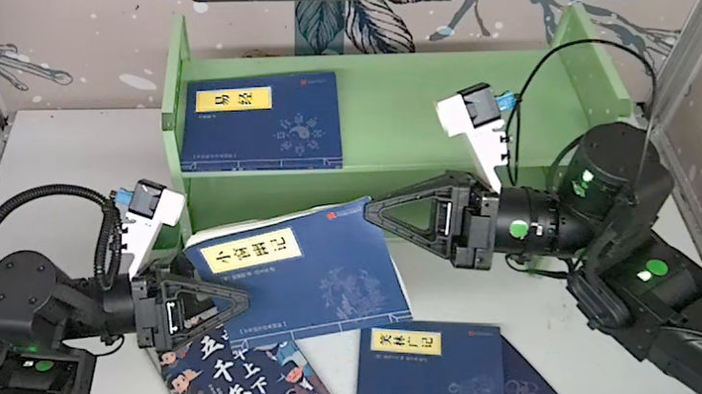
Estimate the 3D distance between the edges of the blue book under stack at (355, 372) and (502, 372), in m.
0.189
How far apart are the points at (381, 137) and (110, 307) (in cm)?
36.5
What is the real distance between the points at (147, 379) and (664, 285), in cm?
64.2
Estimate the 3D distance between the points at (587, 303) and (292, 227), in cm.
24.9
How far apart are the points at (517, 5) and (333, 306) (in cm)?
69.1
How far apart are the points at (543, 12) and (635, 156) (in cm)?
66.3
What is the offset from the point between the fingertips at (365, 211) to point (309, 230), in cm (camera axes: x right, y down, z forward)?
-4.7, 1.8, 2.0
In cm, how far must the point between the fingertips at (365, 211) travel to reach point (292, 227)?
6.7
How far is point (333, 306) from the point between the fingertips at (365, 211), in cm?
10.4
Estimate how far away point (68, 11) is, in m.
1.109
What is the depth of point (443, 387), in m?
0.885
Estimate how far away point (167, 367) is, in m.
0.902
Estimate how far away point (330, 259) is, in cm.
61.8
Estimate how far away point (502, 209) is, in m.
0.571
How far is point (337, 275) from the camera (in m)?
0.627
